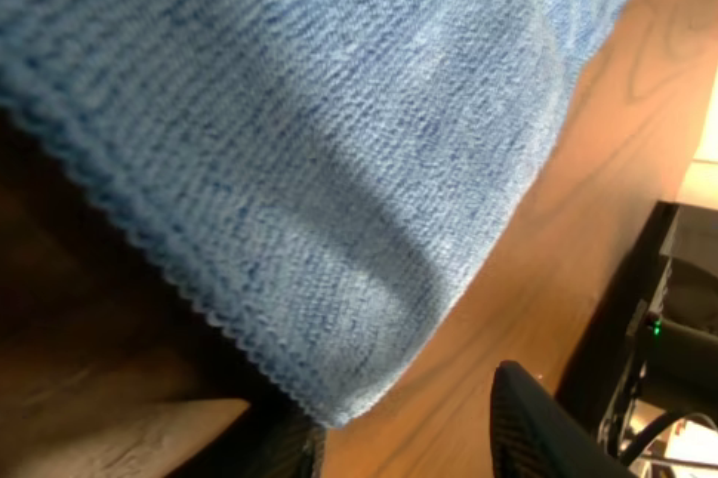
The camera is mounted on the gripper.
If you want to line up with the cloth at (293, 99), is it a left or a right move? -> Left
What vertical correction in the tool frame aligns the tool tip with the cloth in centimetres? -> 6 centimetres up
